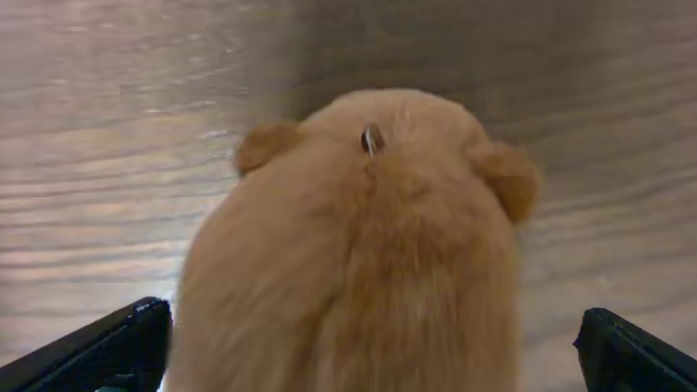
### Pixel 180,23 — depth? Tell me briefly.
Approximately 15.0 centimeters.

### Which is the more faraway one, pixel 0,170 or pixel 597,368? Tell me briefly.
I think pixel 0,170.

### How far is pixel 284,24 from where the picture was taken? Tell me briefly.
Approximately 14.8 centimeters.

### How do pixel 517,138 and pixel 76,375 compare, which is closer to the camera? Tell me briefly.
Pixel 76,375 is the nearer one.

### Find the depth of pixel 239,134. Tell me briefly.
That's 15.4 centimeters.

